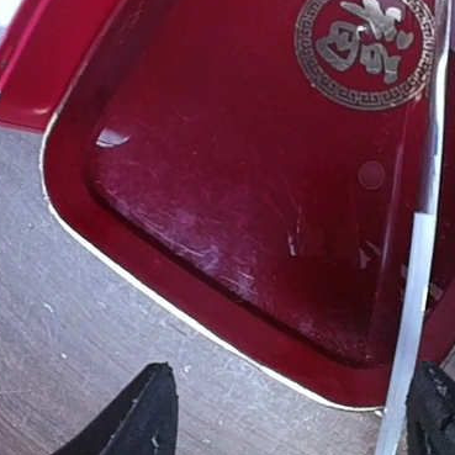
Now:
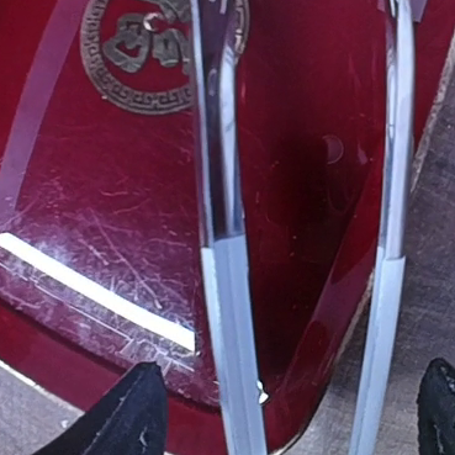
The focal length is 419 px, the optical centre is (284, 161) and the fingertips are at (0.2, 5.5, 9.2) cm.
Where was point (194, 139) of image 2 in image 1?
[387, 136]
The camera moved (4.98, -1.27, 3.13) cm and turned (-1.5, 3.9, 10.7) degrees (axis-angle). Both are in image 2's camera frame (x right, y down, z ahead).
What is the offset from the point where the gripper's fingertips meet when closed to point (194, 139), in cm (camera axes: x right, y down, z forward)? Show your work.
In image 1: (387, 136)
Lens distortion: small
With the camera's turn undone = (387, 136) rotated by (1.5, -3.9, -10.7) degrees = (350, 110)
Shift in x = 350 - 194 = 156 px
Pixels from centre = 350 - 284 = 66 px
Depth = (focal length × move right - pixels from centre × move ahead) / shift = (419 × 4.98 - 66 × 3.13) / 156 = (2086.62 - 206.58) / 156 = 1880.04 / 156 = 12.1 cm
Right of the camera = (x - centre x) × depth / focal length = (194 - 284) × 12.1 / 419 = -2.6 cm
Down from the camera = (y - centre y) × depth / focal length = (139 - 161) × 12.1 / 419 = -0.6 cm
From the fingertips = (right, down, depth) - fingertips = (-2.6, -0.6, 12.1) - (0.2, 5.5, 9.2) = (-2.8, -6.1, 2.9) cm
Is that point where the fingertips would close? no
